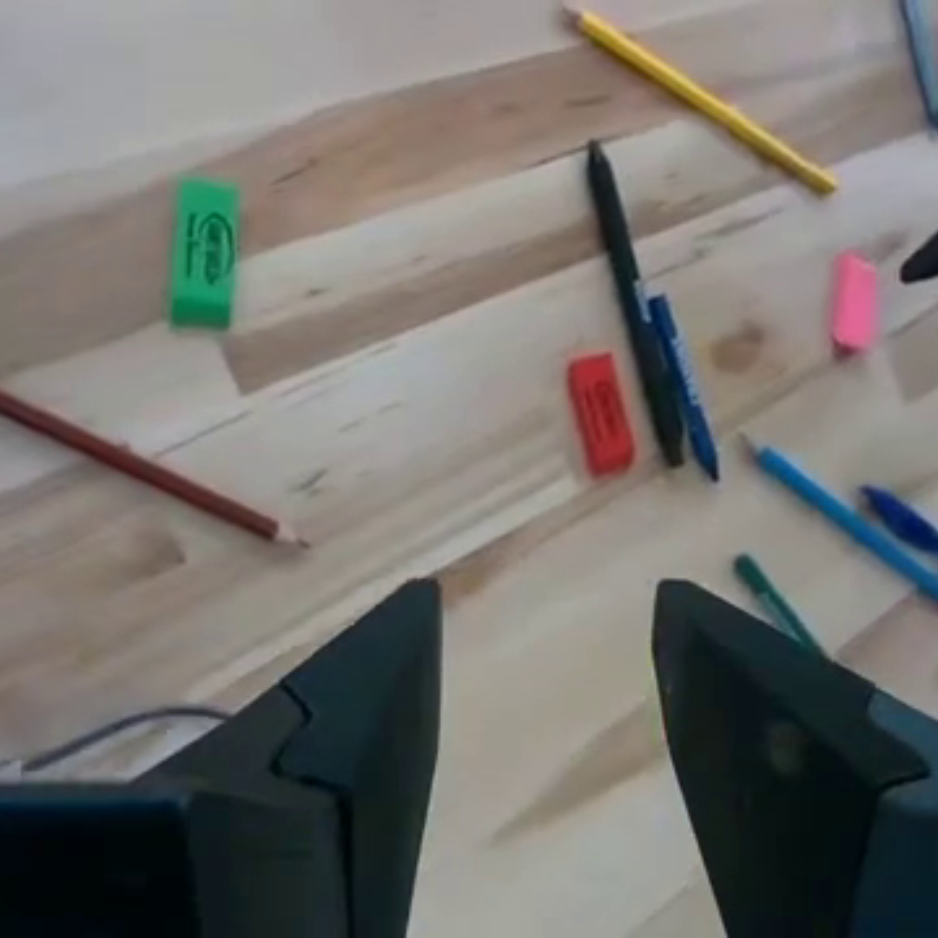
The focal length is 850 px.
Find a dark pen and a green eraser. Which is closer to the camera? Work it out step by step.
Dark pen: at (910, 530), depth ≈ 43.5 cm
Green eraser: at (209, 199), depth ≈ 28.7 cm
Depths: 28.7 < 43.5
Closer: green eraser
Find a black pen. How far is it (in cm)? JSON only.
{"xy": [603, 186], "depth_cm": 36.0}
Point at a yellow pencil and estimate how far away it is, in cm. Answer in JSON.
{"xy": [801, 168], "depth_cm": 41.4}
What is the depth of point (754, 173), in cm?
40.5
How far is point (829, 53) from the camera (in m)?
0.432
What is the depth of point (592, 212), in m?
0.362
